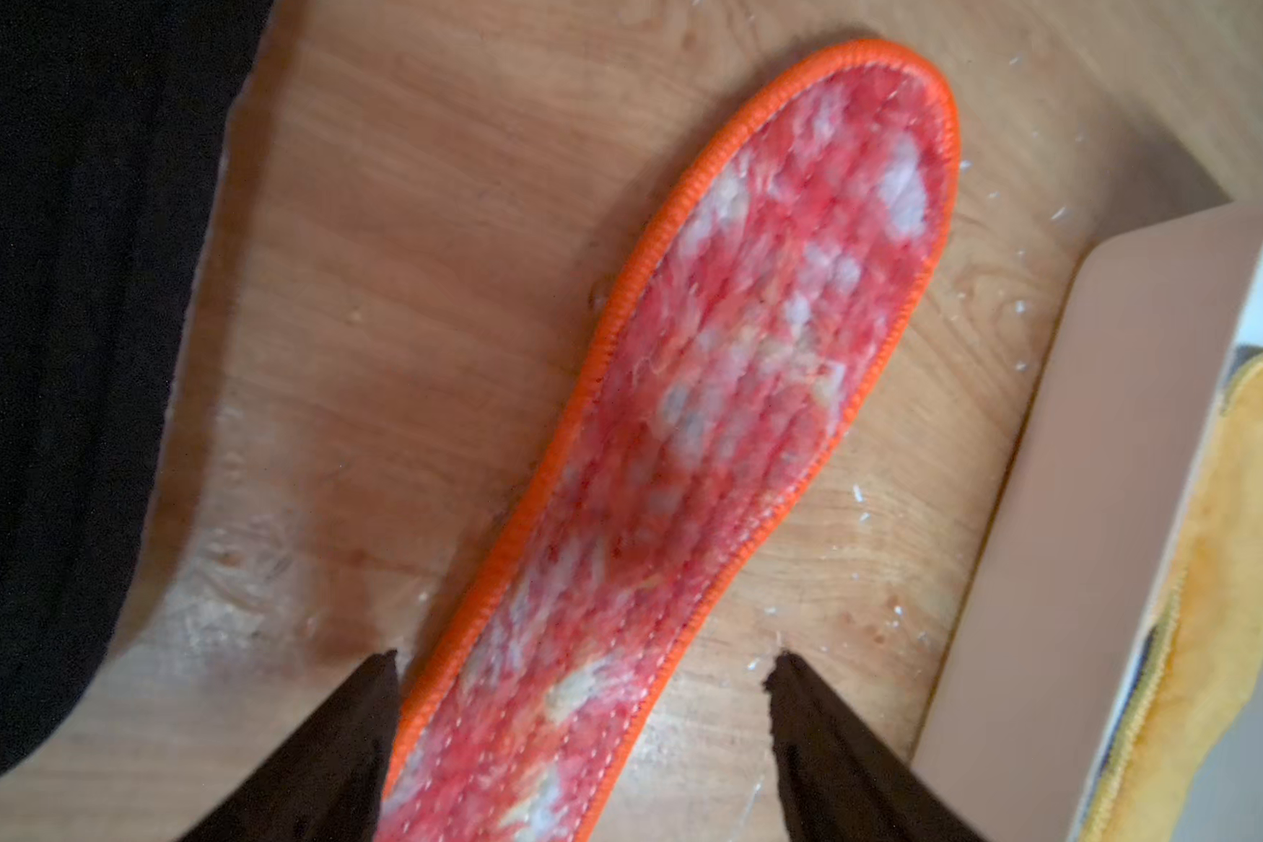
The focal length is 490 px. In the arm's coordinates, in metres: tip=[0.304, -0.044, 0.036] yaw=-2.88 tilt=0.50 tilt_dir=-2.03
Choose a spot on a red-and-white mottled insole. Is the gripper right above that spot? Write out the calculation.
Red-and-white mottled insole: pixel (765, 323)
Where the gripper would land: (549, 625)
Offset right in the image ≈ 0.056 m
Offset up in the image ≈ 0.066 m
Image right, in the arm's axes = (cos(yaw), sin(yaw)) = (cos(-2.88), sin(-2.88)) = (-0.966, -0.259)
Image up, in the arm's axes = (-sin(yaw), cos(yaw)) = (0.259, -0.966)
Move = offset right × image right + offset up × image up = 0.056 × (-0.966, -0.259) + 0.066 × (0.259, -0.966) = (-0.037, -0.078) m
Goal = tip + move = (0.304, -0.044) + (-0.037, -0.078) = (0.267, -0.122) m
Length of the move = √((-0.037)² + (-0.078)²) = 0.086 m
Lined up (within 0.02 m)? 0.086 ≥ 0.02, so no
